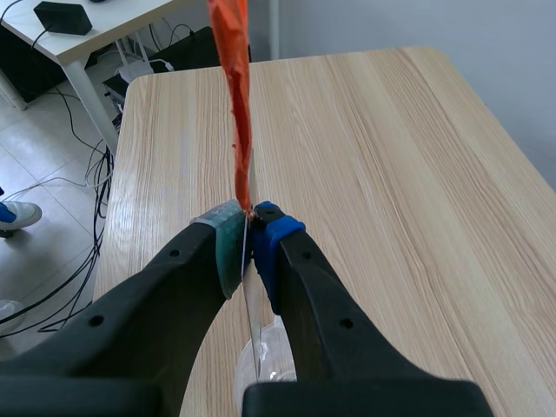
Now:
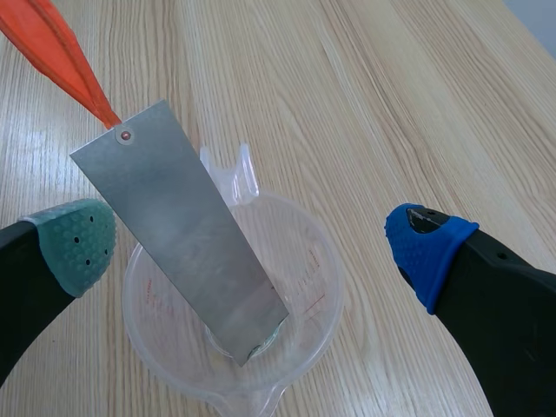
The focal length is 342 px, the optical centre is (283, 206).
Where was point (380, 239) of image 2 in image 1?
[395, 341]
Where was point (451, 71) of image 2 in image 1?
[459, 198]
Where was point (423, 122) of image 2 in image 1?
[433, 243]
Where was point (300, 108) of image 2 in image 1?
[338, 231]
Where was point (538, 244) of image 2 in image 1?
[522, 352]
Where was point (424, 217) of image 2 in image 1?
on the gripper
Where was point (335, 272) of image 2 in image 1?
hidden
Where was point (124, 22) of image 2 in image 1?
[212, 159]
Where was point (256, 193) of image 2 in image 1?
hidden
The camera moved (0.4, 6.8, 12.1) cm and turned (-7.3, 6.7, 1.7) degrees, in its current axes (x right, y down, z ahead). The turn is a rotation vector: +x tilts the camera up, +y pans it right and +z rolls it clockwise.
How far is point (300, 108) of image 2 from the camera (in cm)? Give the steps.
Match in image 1: (338, 231)
Lens distortion: small
Corrected for the turn = (338, 231) rotated by (7.3, -6.7, -1.7) degrees = (298, 186)
Shift in y = 186 - 108 = 78 px
Pixels from centre = 186 - 206 = -20 px
Depth = (focal length * move down - pixels from centre * move ahead) / shift = (342 * 6.8 - (-20) * 12.1) / 78 = (2325.6 - (-242)) / 78 = 2567.6 / 78 = 32.9 cm
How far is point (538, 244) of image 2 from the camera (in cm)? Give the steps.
Match in image 1: (522, 352)
Lens distortion: small
Corrected for the turn = (522, 352) rotated by (7.3, -6.7, -1.7) degrees = (462, 289)
Shift in x = 462 - 538 = -76 px
Pixels from centre = 462 - 283 = 179 px
Depth = (focal length * move right - pixels from centre * move ahead) / shift = (342 * 0.4 - 179 * 12.1) / (-76) = (136.8 - 2165.9) / (-76) = -2029.1 / (-76) = 26.7 cm
